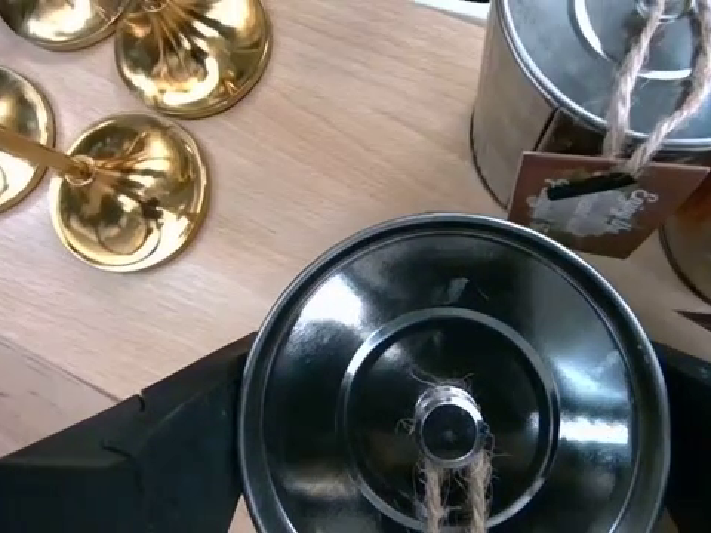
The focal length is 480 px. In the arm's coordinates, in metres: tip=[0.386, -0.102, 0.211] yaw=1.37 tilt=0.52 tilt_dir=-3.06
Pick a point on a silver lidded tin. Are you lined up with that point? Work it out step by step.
Silver lidded tin: at (440, 356)
Where the gripper would land: (450, 349)
Offset right in the image ≈ 0.000 m
Offset up in the image ≈ -0.001 m
Image right, in the arm's axes = (cos(yaw), sin(yaw)) = (cos(1.37), sin(1.37)) = (0.199, 0.980)
Image up, in the arm's axes = (-sin(yaw), cos(yaw)) = (-0.980, 0.199)
Move = offset right · image right + offset up · image up = 0.000 · (0.199, 0.980) + (-0.001) · (-0.980, 0.199) = (0.001, 0.000) m
New position = tip + move = (0.386, -0.102) + (0.001, 0.000) = (0.387, -0.102) m
Distance to move = √(0.001² + 0.000²) = 0.001 m
Lined up (within 0.02 m)? 0.001 < 0.02, so yes
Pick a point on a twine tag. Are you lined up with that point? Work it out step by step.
Twine tag: at (605, 205)
Where the gripper would land: (450, 349)
Offset right in the image ≈ 0.037 m
Offset up in the image ≈ 0.034 m
Image right, in the arm's axes = (cos(yaw), sin(yaw)) = (cos(1.37), sin(1.37)) = (0.199, 0.980)
Image up, in the arm's axes = (-sin(yaw), cos(yaw)) = (-0.980, 0.199)
Move = offset right · image right + offset up · image up = 0.037 · (0.199, 0.980) + 0.034 · (-0.980, 0.199) = (-0.026, 0.043) m
New position = tip + move = (0.386, -0.102) + (-0.026, 0.043) = (0.360, -0.059) m
Distance to move = √((-0.026)² + 0.043²) = 0.050 m
Lined up (within 0.02 m)? 0.050 ≥ 0.02, so no
